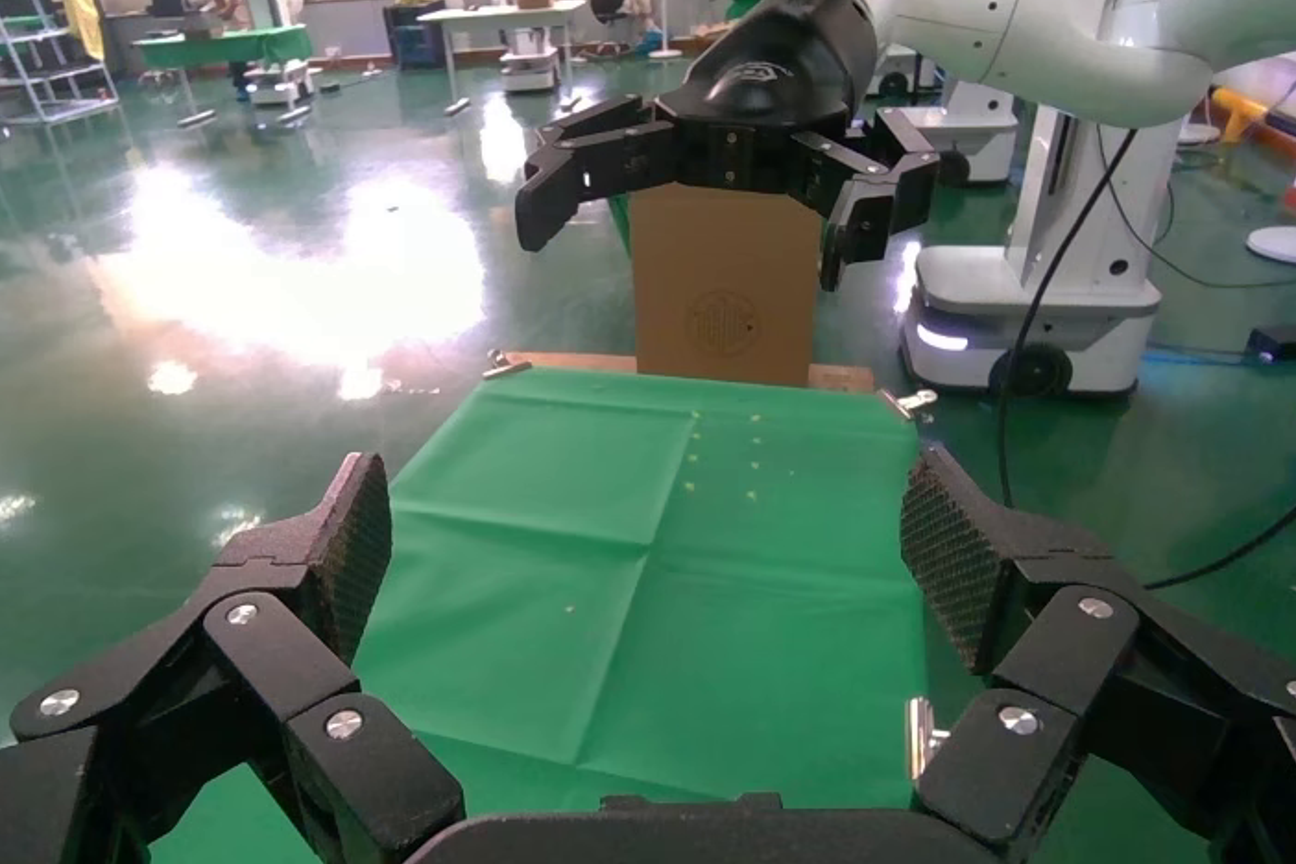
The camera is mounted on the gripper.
Looking through the camera, the round stamp is about 165 cm away.
The round stamp is roughly 14 cm across.
